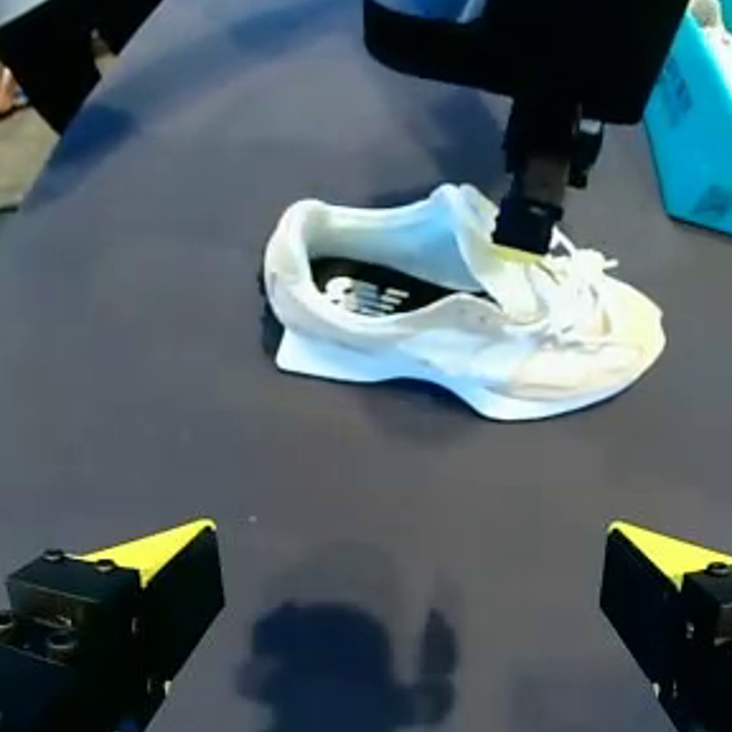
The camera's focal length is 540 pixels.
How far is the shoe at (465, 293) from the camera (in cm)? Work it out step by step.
True size ≈ 12.2 cm
Edges: (444, 386), (487, 200)
Size in pixels = √((487 - 444)² + (386 - 200)²) = 191 px
Depth = focal length · true size / size in pixels = 540 · 12.2 / 191 = 34.5 cm
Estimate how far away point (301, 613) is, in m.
0.31
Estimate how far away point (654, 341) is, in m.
0.36
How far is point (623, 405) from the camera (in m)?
0.39
